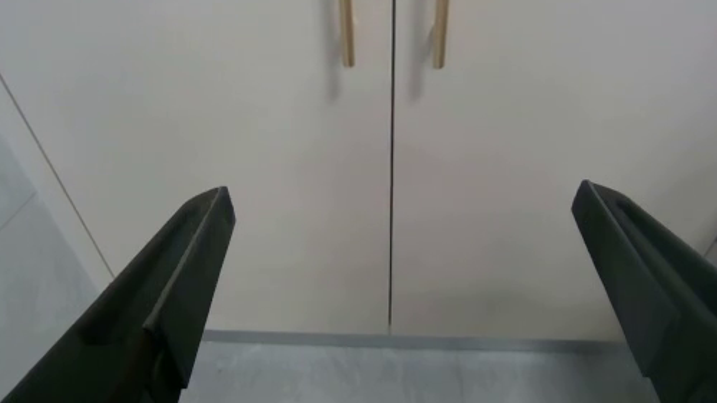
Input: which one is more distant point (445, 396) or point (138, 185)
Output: point (445, 396)
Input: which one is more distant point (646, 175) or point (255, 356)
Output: point (255, 356)
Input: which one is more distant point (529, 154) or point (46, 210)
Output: point (46, 210)
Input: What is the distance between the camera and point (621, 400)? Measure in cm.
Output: 73.6 cm
